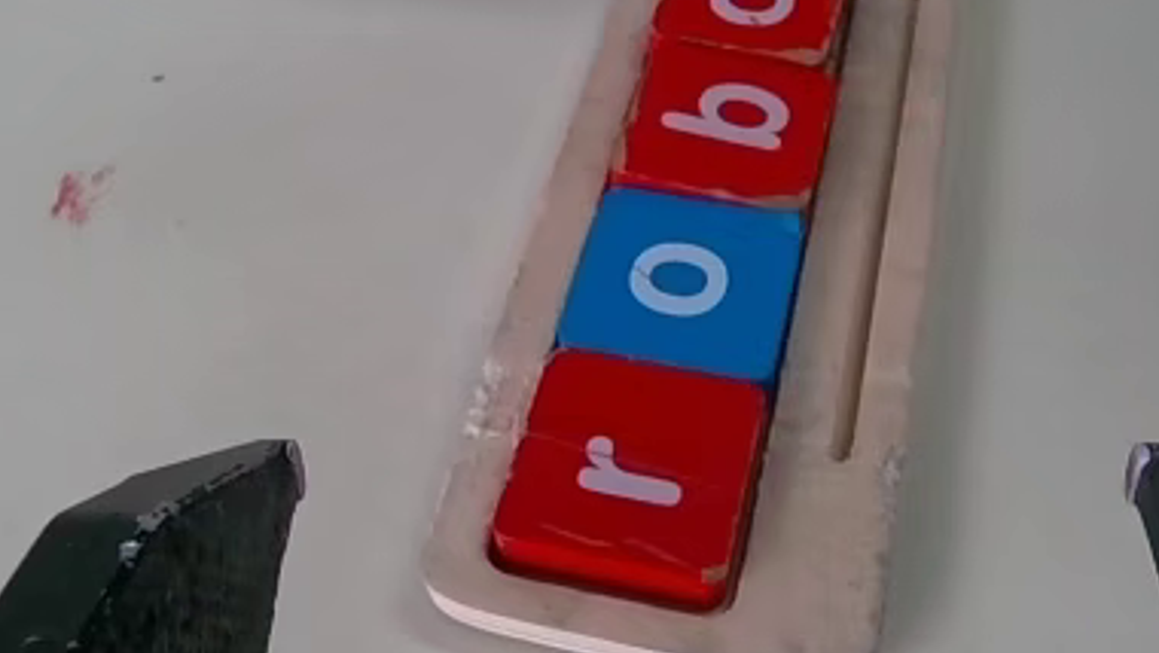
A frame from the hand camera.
Tell me the width of the blue block at (681, 282) in the real world. (Unit: mm) Answer in JSON.
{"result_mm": 31}
